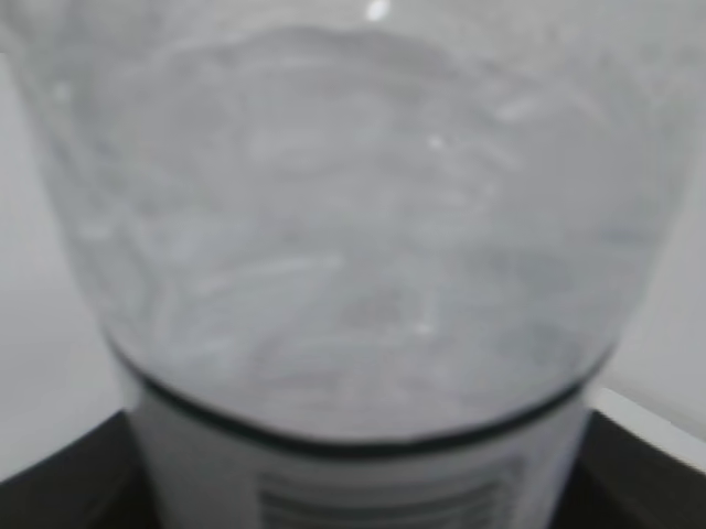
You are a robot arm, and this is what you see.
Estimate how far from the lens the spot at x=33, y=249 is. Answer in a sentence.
From the look of it, the spot at x=33, y=249 is 397 mm from the camera.
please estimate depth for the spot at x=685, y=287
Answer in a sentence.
The distance between the lens and the spot at x=685, y=287 is 356 mm.
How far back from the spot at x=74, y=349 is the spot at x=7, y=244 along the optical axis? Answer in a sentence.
Compared with the spot at x=74, y=349, the spot at x=7, y=244 is farther from the lens by 65 mm.
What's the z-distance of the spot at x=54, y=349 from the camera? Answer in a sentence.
Measured from the camera, the spot at x=54, y=349 is 329 mm away.
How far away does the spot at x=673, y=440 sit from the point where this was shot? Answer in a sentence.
In this image, the depth of the spot at x=673, y=440 is roughly 371 mm.
